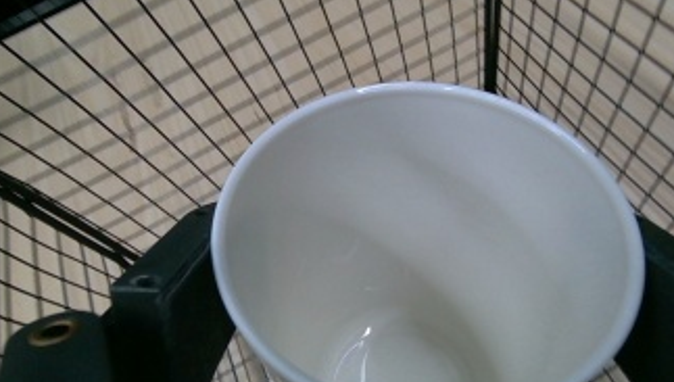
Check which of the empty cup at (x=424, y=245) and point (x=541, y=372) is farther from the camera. empty cup at (x=424, y=245)
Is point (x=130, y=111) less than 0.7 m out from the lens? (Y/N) Y.
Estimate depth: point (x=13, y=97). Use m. 0.363
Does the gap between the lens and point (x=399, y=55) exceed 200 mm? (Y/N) Y.
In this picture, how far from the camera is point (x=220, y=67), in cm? 32.0
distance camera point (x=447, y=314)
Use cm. 12.8
